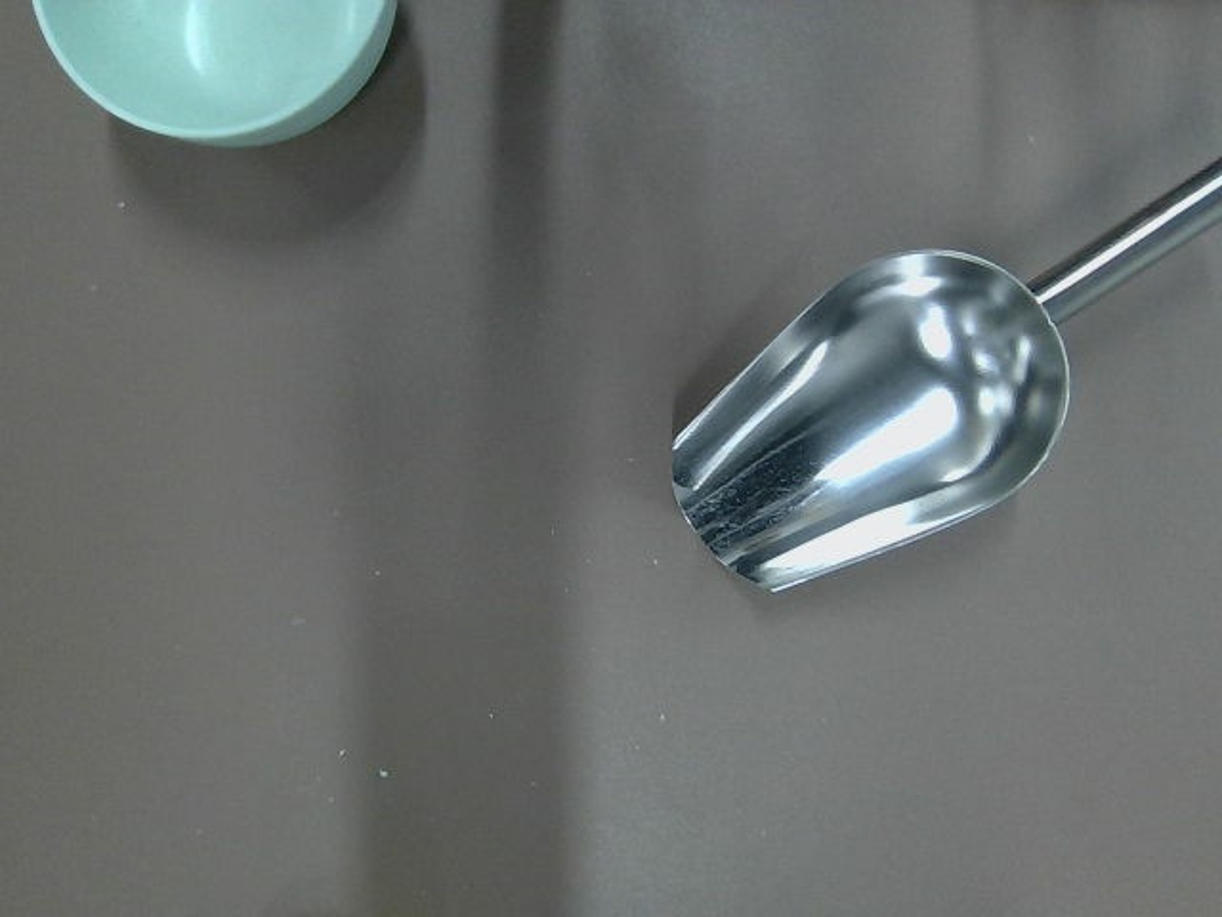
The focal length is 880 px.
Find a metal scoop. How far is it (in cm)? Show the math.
Pixel: (905, 405)
Edges: (917, 252), (1013, 491)
Span in the image = √((1013 - 917)² + (491 - 252)²) = 258 px
Actual span ≈ 9.3 cm
Distance = focal length × actual span / span in the image = 880 × 9.3 / 258 = 31.7 cm
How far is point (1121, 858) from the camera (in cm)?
35.2
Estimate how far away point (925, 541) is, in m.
0.35
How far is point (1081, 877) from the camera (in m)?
0.35
